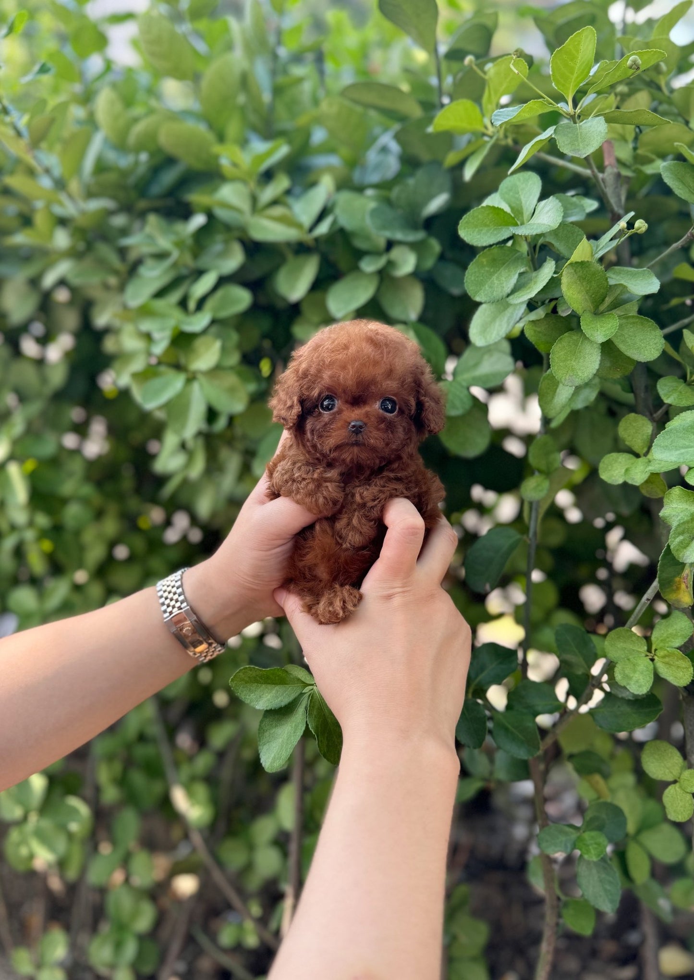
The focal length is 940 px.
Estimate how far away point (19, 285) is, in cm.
76.8
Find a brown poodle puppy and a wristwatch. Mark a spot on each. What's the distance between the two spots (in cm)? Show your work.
Brown poodle puppy: pixel (353, 452), depth ≈ 46.1 cm
Wristwatch: pixel (185, 620), depth ≈ 55.9 cm
Difference across the image ≈ 13.9 cm
Depth difference = 55.9 − 46.1 = 9.8 cm
Total distance = √(difference across the image² + depth difference²) = √(13.9² + 9.8²) = 17.0 cm
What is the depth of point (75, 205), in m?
0.70
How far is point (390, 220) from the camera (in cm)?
58.9
